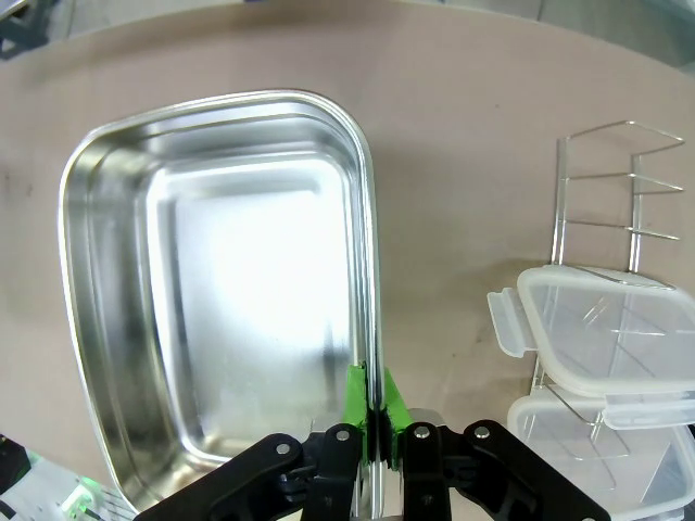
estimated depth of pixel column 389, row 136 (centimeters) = 30.5
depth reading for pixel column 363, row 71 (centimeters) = 29.9
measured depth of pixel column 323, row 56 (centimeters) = 30.4
